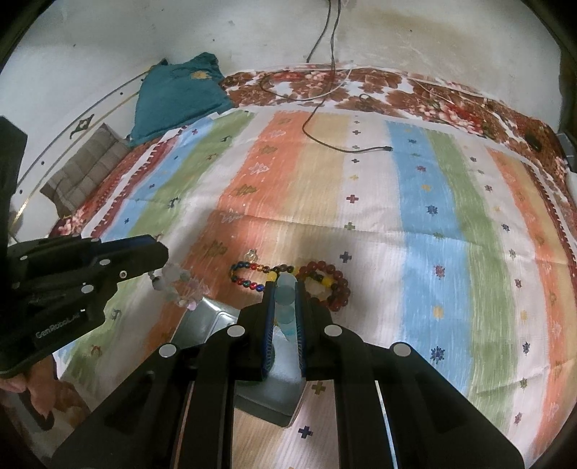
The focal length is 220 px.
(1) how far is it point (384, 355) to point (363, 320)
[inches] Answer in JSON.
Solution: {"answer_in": 7.5}
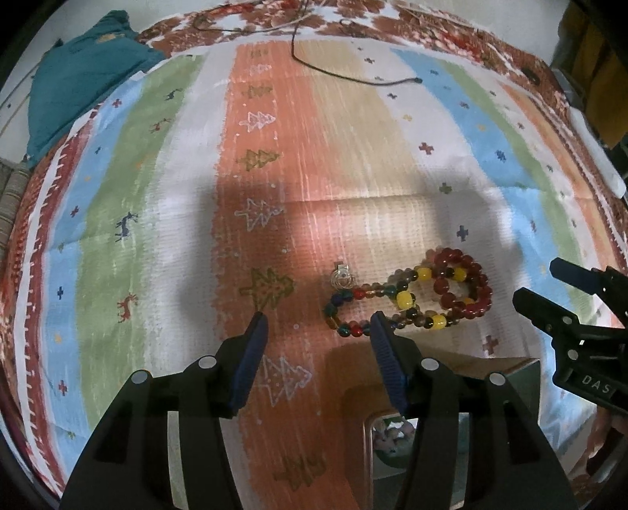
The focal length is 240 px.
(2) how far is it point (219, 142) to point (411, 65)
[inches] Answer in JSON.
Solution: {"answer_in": 15.3}
